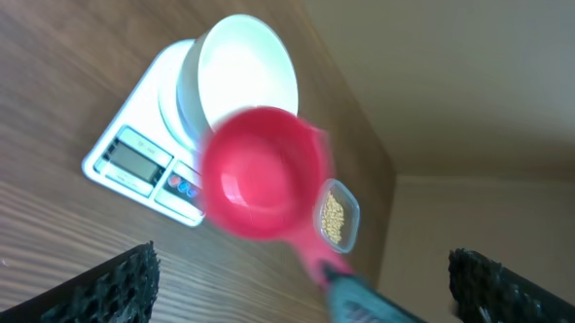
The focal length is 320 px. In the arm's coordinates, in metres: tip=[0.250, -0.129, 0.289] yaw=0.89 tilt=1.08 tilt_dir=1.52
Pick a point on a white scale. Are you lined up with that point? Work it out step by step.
White scale: at (141, 161)
Where the gripper would land, going straight down: (7, 208)
Offset right in the picture: about 0.099 m
Offset up in the picture: about 0.044 m
Picture right, in the arm's axes = (cos(yaw), sin(yaw)) = (cos(0.89), sin(0.89)) = (0.629, 0.777)
Picture up, in the arm's axes = (-sin(yaw), cos(yaw)) = (-0.777, 0.629)
Move = offset right * picture right + offset up * picture up = 0.099 * (0.629, 0.777) + 0.044 * (-0.777, 0.629) = (0.028, 0.105) m
Target = tip + move = (0.250, -0.129) + (0.028, 0.105) = (0.278, -0.024) m
Length of the move = sqrt(0.028^2 + 0.105^2) = 0.109 m
Lined up (within 0.02 m)? 0.109 >= 0.02, so no
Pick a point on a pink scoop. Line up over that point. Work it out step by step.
Pink scoop: at (267, 160)
Where the gripper would land, going straight down: (7, 208)
Offset right in the picture: about 0.090 m
Offset up in the picture: about 0.040 m
Picture right, in the arm's axes = (cos(yaw), sin(yaw)) = (cos(0.89), sin(0.89)) = (0.629, 0.777)
Picture up, in the arm's axes = (-sin(yaw), cos(yaw)) = (-0.777, 0.629)
Move = offset right * picture right + offset up * picture up = 0.090 * (0.629, 0.777) + 0.040 * (-0.777, 0.629) = (0.026, 0.095) m
Target = tip + move = (0.250, -0.129) + (0.026, 0.095) = (0.276, -0.034) m
Length of the move = sqrt(0.026^2 + 0.095^2) = 0.098 m
Lined up before moving (within 0.02 m)? 0.098 >= 0.02, so no
